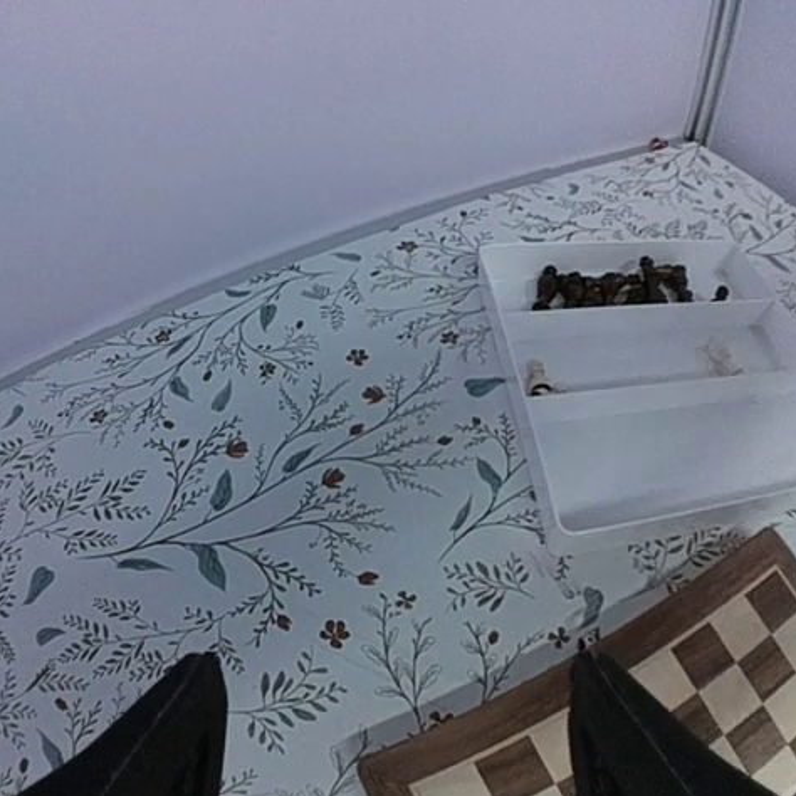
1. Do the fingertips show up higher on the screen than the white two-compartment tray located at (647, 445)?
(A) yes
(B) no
(B) no
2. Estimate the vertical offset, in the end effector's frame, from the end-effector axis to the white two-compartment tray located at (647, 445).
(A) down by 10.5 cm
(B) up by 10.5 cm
(A) down by 10.5 cm
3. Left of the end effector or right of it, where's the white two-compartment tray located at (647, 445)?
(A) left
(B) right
(B) right
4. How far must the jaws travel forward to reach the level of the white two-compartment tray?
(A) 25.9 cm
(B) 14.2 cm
(A) 25.9 cm
